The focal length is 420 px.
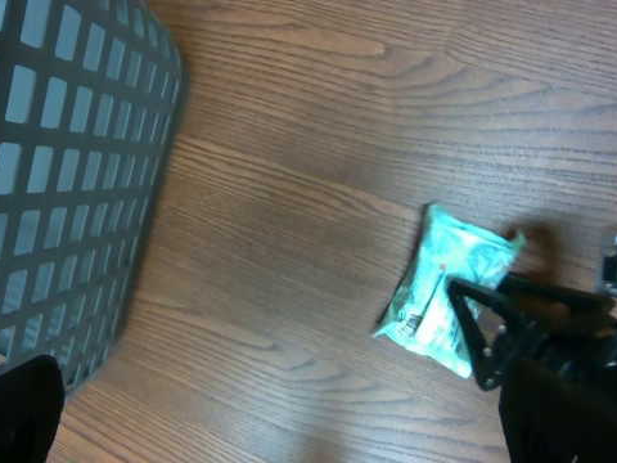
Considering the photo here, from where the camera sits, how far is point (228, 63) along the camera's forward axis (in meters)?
0.38

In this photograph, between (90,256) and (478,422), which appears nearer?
(90,256)

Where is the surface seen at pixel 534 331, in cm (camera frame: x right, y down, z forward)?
(13.4, 6.0, 25.9)

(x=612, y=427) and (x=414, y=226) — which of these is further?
(x=414, y=226)

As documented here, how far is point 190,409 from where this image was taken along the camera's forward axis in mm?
425

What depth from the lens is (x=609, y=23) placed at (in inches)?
13.10

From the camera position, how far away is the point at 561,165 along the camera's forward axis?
34.8 cm

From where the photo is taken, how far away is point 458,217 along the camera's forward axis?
36.3cm

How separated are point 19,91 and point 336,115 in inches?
9.82

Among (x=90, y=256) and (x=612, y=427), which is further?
(x=90, y=256)

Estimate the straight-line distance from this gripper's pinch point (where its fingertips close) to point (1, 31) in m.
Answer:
0.18

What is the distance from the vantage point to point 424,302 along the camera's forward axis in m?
0.36

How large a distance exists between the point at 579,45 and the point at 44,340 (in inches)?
17.91

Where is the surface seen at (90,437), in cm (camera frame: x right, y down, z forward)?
(-24.7, 23.4, 45.0)

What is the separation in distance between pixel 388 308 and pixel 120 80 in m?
0.28

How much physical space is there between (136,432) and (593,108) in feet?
1.72

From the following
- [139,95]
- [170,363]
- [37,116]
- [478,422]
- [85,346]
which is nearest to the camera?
[37,116]

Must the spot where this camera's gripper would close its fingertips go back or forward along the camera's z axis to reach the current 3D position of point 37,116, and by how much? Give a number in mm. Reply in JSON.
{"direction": "forward", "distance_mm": 103}

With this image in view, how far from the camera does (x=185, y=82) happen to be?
384 mm

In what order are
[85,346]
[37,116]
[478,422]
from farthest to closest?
[478,422]
[85,346]
[37,116]

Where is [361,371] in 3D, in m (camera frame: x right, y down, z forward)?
(0.048, 0.129, 0.390)

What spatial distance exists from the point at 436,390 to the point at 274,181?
0.24m

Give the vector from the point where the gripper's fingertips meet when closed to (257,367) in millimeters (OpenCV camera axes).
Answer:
(-42, 99, 312)

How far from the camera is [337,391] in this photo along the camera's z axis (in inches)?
15.58

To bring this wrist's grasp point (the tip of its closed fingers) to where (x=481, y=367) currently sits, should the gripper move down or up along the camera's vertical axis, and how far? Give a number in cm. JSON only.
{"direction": "down", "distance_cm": 6.0}

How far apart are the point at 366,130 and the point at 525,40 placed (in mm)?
139

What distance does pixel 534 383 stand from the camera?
3.28 inches
